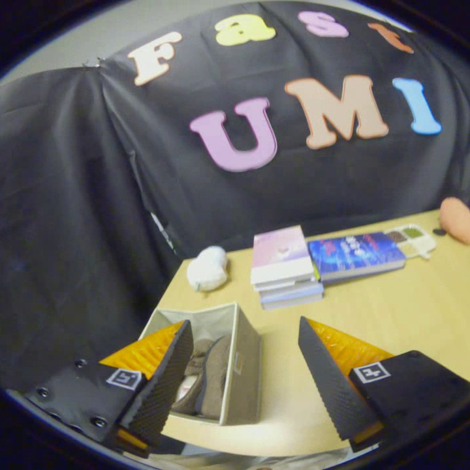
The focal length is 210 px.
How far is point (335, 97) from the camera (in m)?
0.58
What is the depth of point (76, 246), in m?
0.54
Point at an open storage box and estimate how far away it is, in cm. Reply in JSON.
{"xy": [241, 365], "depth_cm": 29.6}
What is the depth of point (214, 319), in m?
0.40
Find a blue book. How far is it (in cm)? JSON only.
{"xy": [356, 256], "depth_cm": 54.8}
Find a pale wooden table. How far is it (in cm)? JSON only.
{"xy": [411, 307], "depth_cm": 38.5}
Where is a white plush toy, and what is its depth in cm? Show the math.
Location: (207, 269)
Opposite edges: (187, 269), (227, 269)
Size in the image = 227 - 187 = 40 px
Actual size ≈ 13.4 cm
Depth = focal length × actual size / size in the image = 210 × 13.4 / 40 = 70.3 cm
